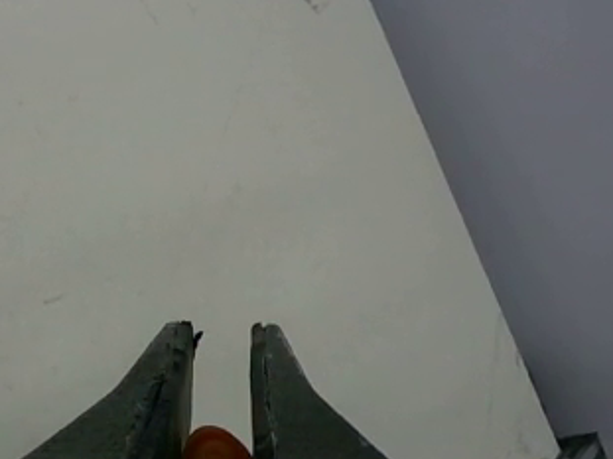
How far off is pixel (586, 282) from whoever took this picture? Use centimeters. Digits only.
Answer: 67.2
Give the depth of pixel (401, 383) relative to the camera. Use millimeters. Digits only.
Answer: 539
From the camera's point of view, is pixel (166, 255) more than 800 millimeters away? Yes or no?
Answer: No
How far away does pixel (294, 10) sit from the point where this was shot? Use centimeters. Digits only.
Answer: 58.4
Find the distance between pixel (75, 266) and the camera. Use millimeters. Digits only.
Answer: 380
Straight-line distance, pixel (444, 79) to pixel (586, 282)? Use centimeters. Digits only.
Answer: 21.8
